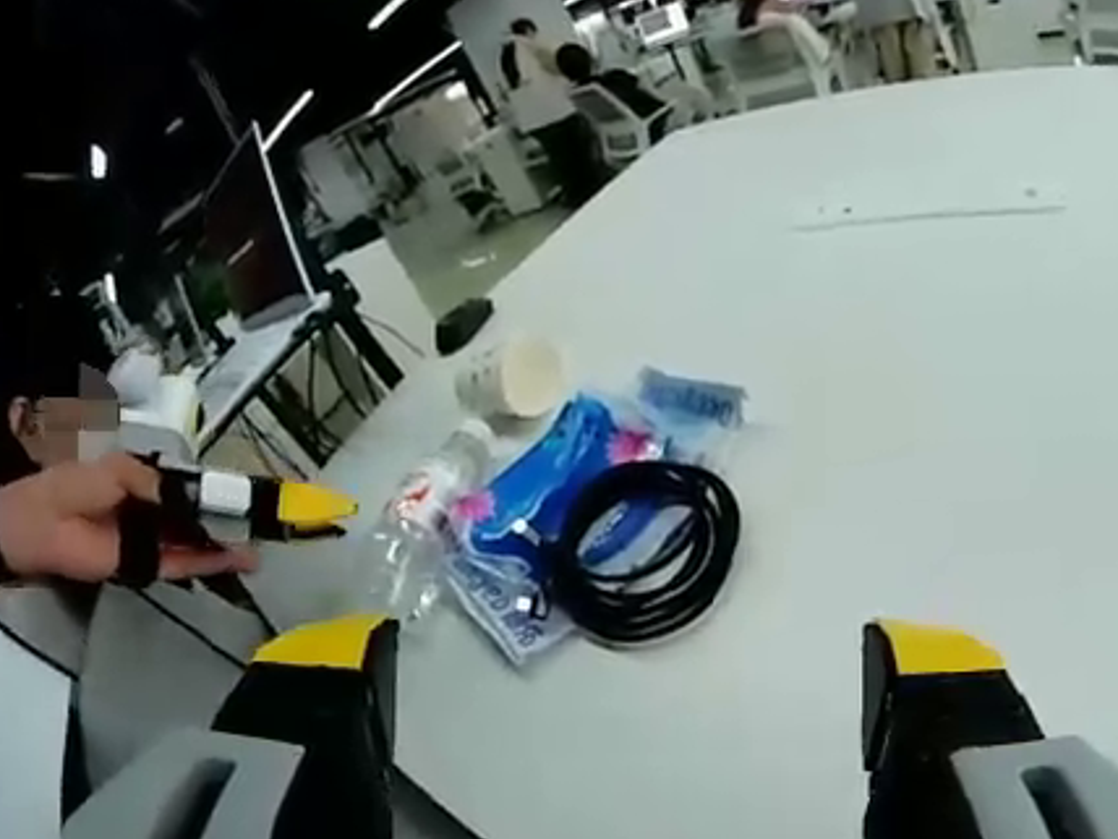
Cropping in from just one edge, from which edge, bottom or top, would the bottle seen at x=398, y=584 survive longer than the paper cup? Top
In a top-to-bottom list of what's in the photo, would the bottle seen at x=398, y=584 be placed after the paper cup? Yes
